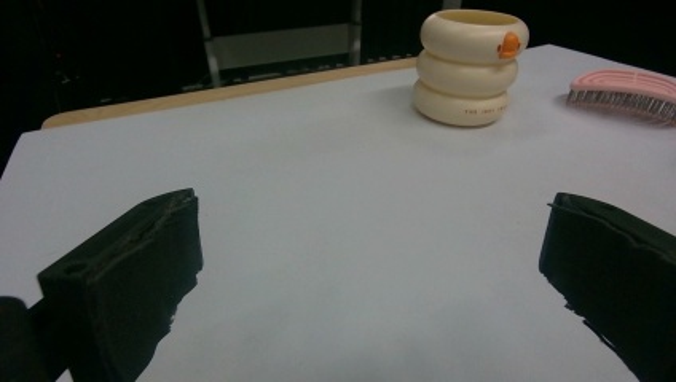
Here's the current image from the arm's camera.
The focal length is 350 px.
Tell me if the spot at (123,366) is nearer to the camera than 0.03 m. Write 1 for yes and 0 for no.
0
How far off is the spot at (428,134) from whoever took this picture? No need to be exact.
approximately 0.35 m
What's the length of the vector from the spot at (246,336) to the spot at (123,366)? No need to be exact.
approximately 0.12 m
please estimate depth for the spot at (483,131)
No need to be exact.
approximately 0.36 m
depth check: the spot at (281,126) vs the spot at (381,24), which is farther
the spot at (381,24)
